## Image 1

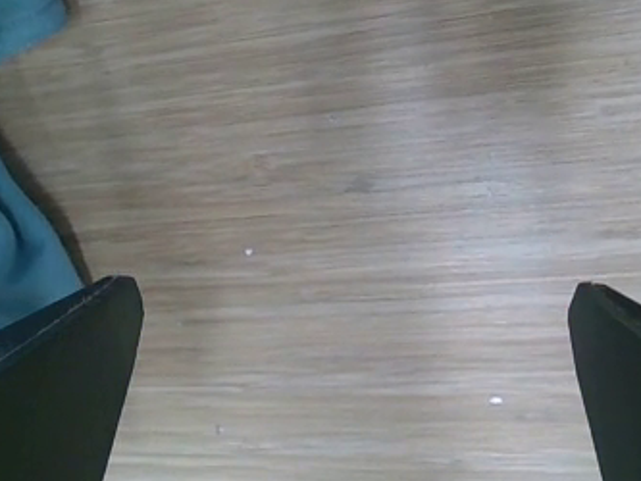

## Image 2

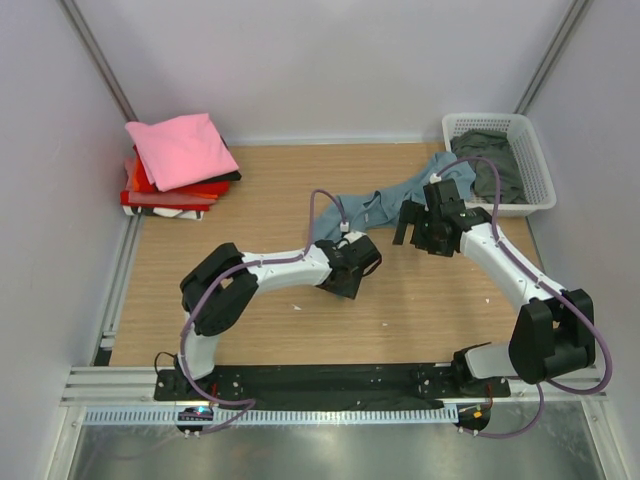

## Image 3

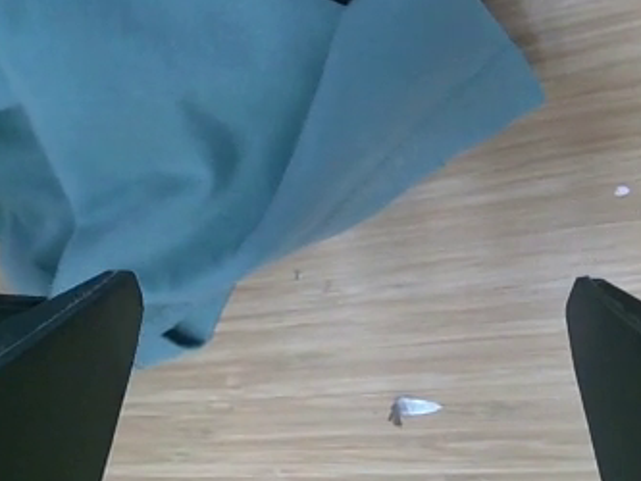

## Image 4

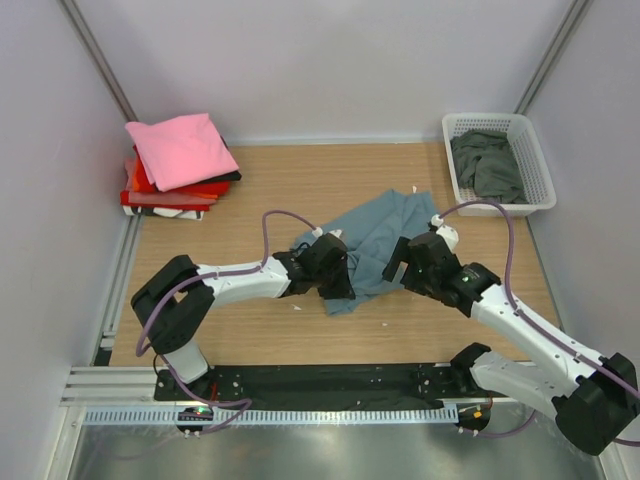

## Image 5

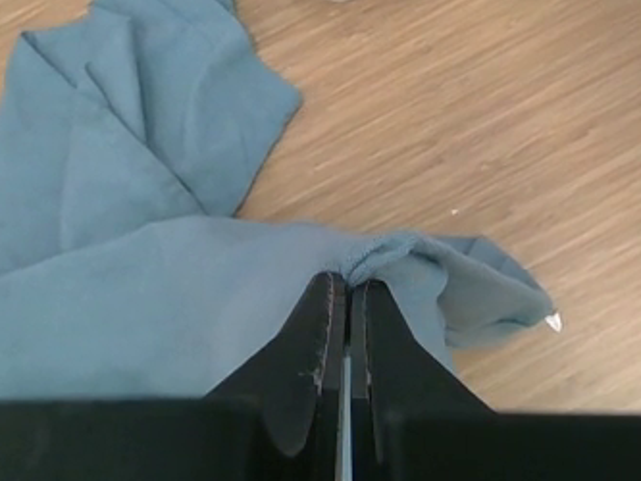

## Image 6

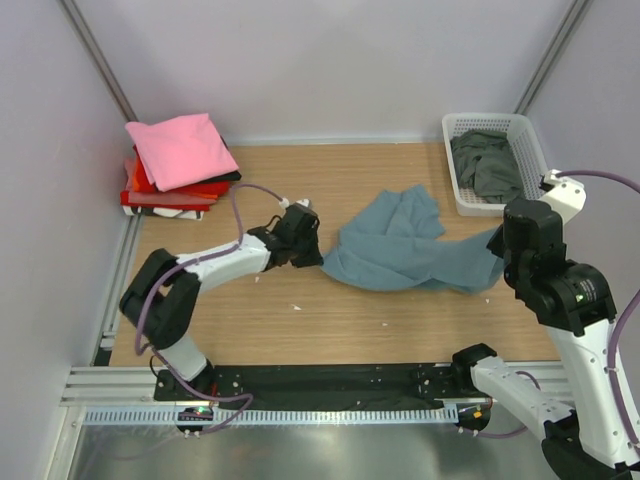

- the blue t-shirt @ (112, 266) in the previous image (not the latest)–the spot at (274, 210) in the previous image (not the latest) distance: 0.11m.
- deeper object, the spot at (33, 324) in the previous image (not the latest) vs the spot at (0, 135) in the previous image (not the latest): The spot at (0, 135) in the previous image (not the latest).
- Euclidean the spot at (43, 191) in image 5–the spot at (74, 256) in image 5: 0.08m.
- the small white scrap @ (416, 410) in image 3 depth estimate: 0.27m.
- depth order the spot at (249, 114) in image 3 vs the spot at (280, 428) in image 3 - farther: The spot at (280, 428) in image 3.
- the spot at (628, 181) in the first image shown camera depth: 0.22m.
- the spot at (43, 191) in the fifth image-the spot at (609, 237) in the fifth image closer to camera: The spot at (609, 237) in the fifth image.
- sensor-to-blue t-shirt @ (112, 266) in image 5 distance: 0.46m.
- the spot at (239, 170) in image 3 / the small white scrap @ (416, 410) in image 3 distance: 0.12m.
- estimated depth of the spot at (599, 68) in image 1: 0.21m.
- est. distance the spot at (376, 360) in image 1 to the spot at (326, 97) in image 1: 0.10m.
